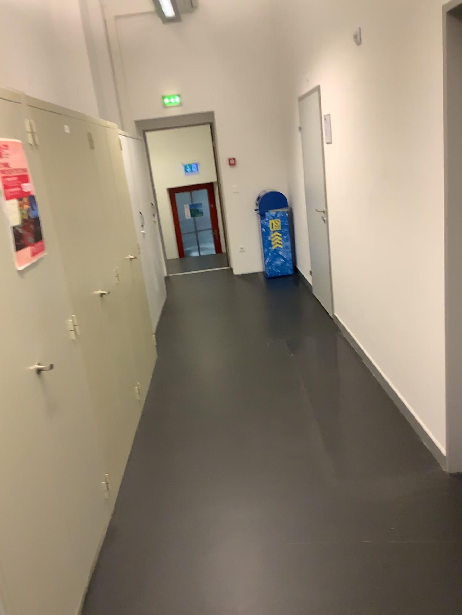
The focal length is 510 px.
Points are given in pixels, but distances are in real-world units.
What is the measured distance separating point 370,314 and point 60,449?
215cm

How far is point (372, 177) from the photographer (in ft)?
9.65

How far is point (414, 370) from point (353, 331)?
1.27 m

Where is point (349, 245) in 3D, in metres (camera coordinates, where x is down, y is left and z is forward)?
(-0.41, -0.87, 3.75)

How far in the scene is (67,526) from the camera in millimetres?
1909

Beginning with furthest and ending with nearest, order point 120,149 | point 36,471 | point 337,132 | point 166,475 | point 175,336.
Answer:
point 175,336, point 120,149, point 337,132, point 166,475, point 36,471

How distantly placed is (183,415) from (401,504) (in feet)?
4.82

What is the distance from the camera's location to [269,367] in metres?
3.83

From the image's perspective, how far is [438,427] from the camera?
94.3 inches

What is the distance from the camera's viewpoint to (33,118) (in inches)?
81.9

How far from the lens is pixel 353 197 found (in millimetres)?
3436

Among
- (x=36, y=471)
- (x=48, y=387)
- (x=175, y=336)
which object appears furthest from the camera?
(x=175, y=336)

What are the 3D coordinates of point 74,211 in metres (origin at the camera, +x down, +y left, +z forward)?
(-0.44, 0.77, 2.53)

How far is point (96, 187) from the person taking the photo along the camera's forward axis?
301 centimetres

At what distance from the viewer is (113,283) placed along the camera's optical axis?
126 inches

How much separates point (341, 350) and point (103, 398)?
2023 mm

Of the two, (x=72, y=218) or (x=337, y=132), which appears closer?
(x=72, y=218)

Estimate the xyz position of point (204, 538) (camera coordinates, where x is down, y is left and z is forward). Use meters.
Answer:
(1.02, 0.11, 2.19)

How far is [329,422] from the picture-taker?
2990 millimetres

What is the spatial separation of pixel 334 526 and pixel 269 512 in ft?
0.97

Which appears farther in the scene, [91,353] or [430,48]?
[91,353]

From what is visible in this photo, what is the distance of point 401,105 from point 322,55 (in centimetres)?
162

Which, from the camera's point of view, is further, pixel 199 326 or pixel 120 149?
pixel 199 326
